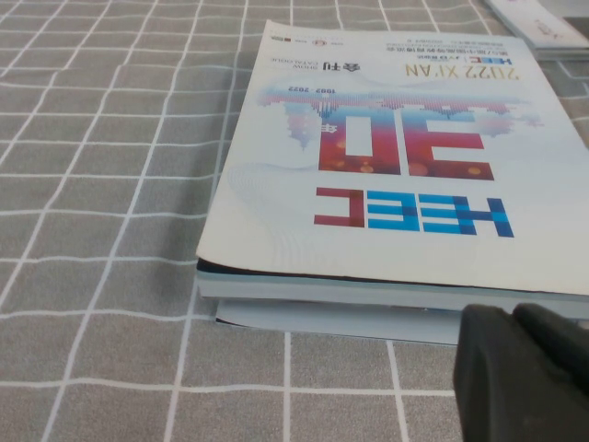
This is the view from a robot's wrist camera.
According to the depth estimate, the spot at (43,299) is 11 inches from the camera.
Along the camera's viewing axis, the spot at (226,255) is 10 inches out.
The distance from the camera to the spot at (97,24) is 22 inches.
